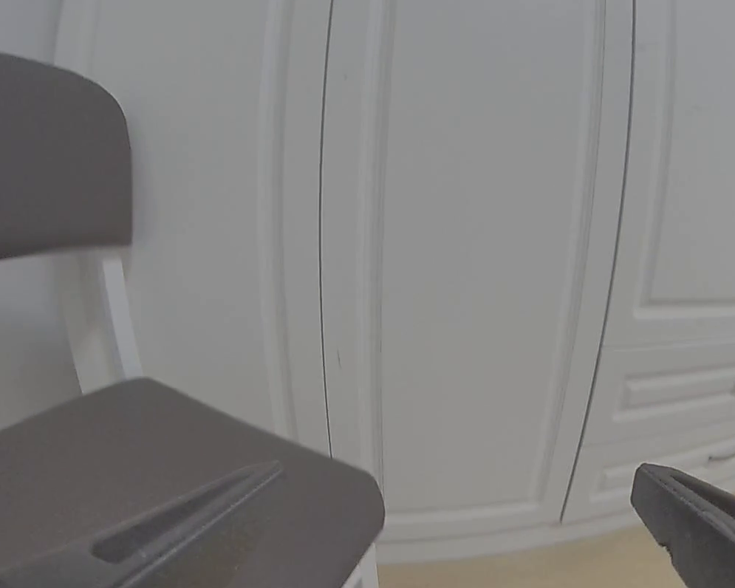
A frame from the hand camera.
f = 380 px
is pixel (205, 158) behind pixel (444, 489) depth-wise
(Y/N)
N
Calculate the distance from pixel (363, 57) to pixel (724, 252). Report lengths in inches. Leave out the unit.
24.4
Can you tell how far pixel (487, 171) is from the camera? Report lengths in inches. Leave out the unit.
17.2
